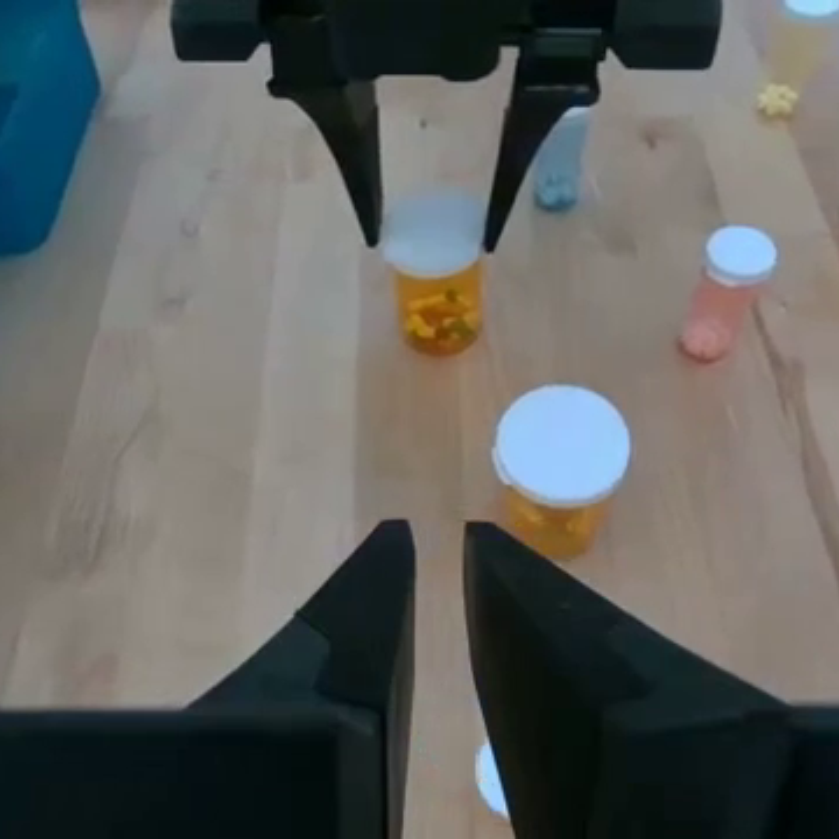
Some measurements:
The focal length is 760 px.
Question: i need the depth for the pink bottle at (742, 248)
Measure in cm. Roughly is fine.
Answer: Maybe 29 centimetres.

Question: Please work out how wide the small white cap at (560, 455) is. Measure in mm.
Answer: Around 44 millimetres, I'd say.

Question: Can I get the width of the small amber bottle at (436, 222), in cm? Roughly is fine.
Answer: 4 centimetres or so.

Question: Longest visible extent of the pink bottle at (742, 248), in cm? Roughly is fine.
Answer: That's around 6 centimetres.

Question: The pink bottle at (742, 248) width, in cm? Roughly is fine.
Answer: Roughly 2 centimetres.

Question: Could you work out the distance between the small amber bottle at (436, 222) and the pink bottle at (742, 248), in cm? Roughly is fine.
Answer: It comes to 12 centimetres.

